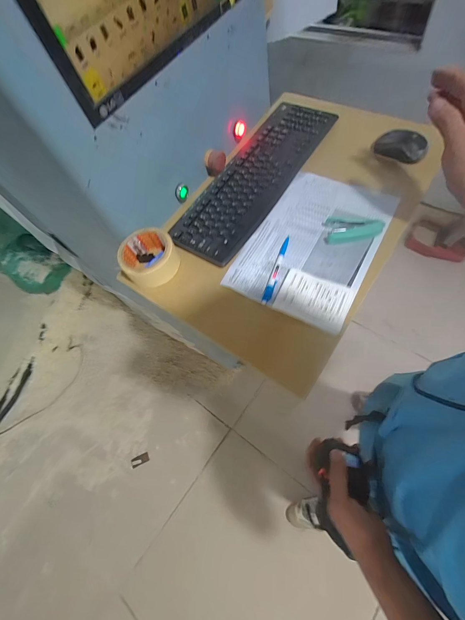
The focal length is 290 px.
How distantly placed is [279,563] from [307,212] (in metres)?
1.426

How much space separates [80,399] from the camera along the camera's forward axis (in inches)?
64.17

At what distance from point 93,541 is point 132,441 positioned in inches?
16.99

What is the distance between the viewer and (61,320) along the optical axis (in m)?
1.817

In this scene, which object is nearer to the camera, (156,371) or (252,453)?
(252,453)

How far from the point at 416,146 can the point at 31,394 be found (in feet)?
6.656

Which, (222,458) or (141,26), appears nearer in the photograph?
(141,26)

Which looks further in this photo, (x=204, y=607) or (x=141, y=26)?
(x=204, y=607)

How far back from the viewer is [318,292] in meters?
0.460

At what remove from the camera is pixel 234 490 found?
131.2cm

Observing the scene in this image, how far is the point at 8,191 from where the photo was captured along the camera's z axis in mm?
748

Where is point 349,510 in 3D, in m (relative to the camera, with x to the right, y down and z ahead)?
(0.154, 0.265, 0.381)

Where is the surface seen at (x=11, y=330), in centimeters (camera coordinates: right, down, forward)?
(-154.2, 14.4, 200.2)

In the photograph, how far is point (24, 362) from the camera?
5.723 feet

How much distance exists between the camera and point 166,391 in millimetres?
1578

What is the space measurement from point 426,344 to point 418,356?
0.076 m

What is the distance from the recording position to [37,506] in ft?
4.551

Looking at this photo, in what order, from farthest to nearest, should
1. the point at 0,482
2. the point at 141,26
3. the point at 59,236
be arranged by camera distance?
the point at 0,482 → the point at 59,236 → the point at 141,26

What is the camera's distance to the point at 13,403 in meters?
1.645

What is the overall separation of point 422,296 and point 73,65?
1.701m

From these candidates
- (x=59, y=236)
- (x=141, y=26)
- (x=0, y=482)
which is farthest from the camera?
(x=0, y=482)

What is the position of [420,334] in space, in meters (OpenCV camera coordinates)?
(0.977, 0.129, 1.498)

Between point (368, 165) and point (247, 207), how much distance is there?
27.0 centimetres
